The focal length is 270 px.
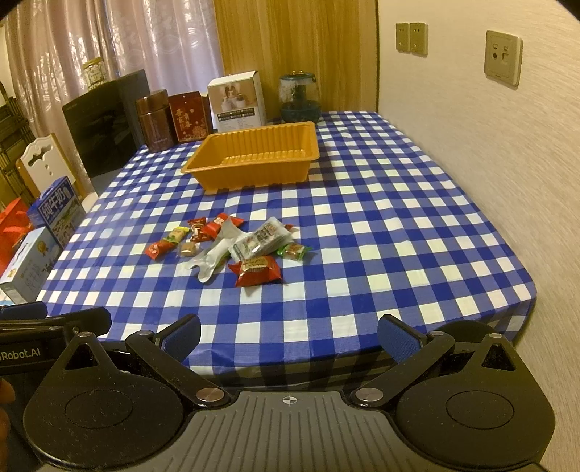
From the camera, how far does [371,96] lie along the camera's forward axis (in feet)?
2.63

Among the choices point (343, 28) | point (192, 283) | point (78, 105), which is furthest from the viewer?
point (78, 105)

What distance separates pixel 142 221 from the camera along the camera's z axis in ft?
1.61

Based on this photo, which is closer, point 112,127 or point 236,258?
point 236,258

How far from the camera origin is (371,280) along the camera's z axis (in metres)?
0.34

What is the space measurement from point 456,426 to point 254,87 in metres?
0.78

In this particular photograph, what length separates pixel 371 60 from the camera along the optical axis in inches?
27.87

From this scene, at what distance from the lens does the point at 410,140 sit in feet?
2.09

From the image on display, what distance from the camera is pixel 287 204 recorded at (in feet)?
1.56

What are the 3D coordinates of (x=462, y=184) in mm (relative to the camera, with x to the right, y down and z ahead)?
(360, -140, 470)

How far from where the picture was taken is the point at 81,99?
70.8 cm

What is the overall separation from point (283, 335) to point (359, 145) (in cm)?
53.2

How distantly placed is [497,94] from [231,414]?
0.52 m

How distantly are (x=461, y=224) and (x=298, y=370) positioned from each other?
13.83 inches

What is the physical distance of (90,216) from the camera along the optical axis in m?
0.53

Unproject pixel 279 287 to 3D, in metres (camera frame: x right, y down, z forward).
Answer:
(-0.013, 0.045, 0.344)

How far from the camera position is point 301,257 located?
0.37 meters

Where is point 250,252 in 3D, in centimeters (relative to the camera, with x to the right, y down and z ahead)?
(-5.3, 0.2, 36.7)

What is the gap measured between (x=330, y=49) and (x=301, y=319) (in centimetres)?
82.0

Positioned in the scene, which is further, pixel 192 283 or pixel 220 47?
pixel 220 47

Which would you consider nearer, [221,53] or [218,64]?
[221,53]

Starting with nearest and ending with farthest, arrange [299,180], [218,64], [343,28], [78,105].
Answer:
[299,180] → [343,28] → [78,105] → [218,64]

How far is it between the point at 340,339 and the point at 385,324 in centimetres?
17.6
